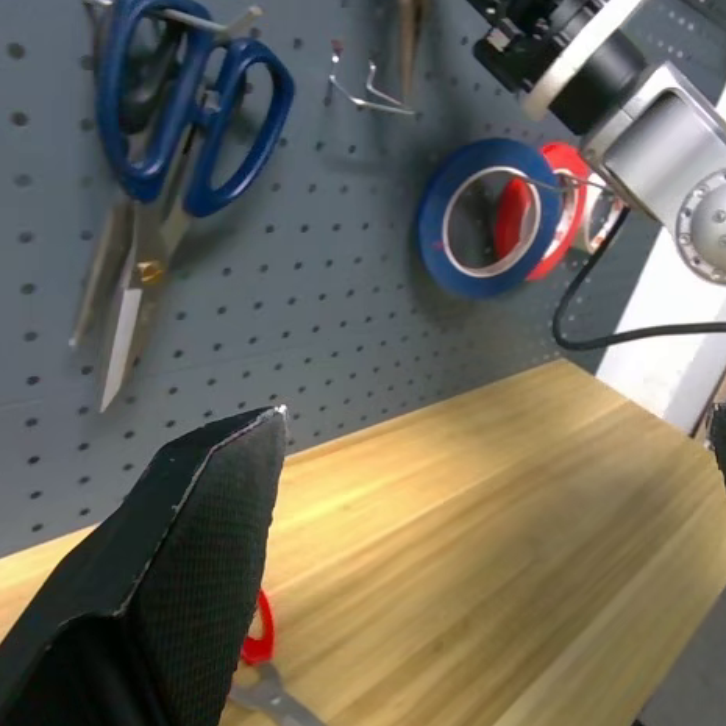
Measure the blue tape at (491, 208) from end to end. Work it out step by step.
True size: about 11.9 cm
Opposite edges: (448, 289), (526, 145)
Size in the image = sqrt((526 - 448)^2 + (289 - 145)^2) = 164 px
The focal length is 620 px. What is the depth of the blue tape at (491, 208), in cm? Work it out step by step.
Distance from the camera = focal length * true size / size in the image = 620 * 11.9 / 164 = 45.0 cm
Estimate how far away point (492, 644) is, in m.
0.38
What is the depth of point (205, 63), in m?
0.25
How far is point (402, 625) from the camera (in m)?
0.37
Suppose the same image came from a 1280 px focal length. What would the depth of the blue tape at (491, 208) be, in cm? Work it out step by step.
Distance from the camera = focal length * true size / size in the image = 1280 * 11.9 / 164 = 92.9 cm
